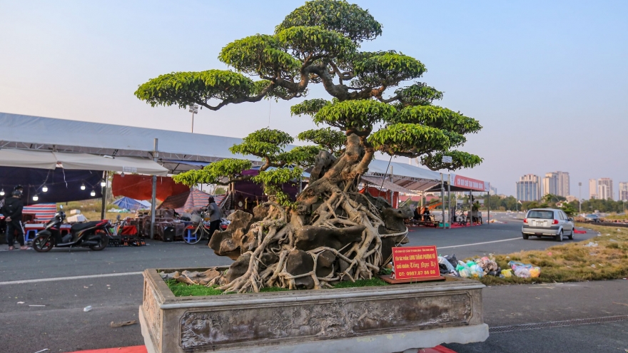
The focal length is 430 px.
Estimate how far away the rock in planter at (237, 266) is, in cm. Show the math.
Endpoints: (226, 279), (250, 255)
Actual span ≈ 31.7 cm
Span in the image = √((250 − 226)² + (279 − 255)²) = 34 px
Depth = focal length × actual span / span in the image = 430 × 31.7 / 34 = 400.9 cm
